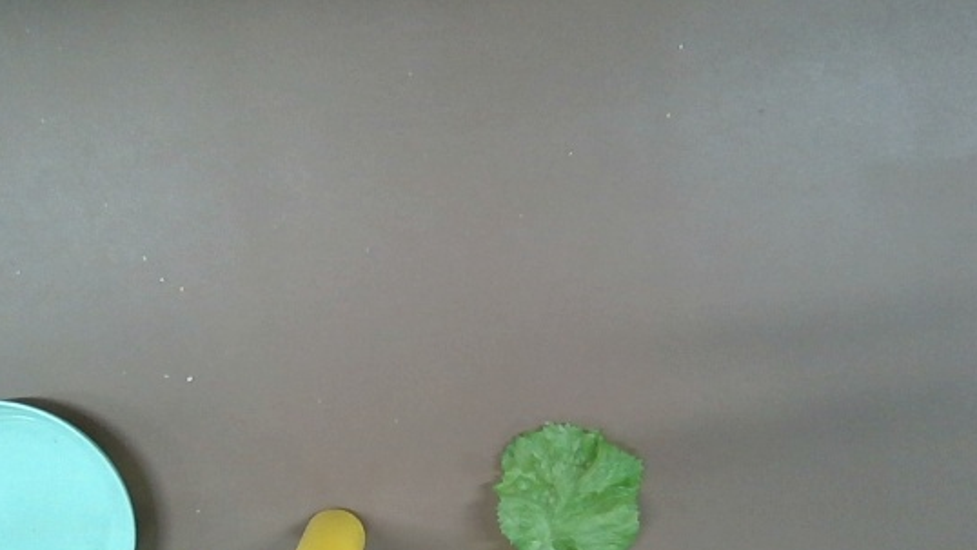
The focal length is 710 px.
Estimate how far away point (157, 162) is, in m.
0.51
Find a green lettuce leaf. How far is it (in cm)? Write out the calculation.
Position in the image: (567, 491)
Opposite edges: (498, 505), (632, 540)
Size in pixels = sqrt((632 - 498)^2 + (540 - 505)^2) = 138 px
Physical size: about 10.5 cm
Depth = focal length * physical size / size in pixels = 710 * 10.5 / 138 = 54.0 cm
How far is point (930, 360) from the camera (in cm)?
52.1
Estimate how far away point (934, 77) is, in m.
0.48
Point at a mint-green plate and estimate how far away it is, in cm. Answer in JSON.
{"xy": [6, 514], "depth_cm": 55.6}
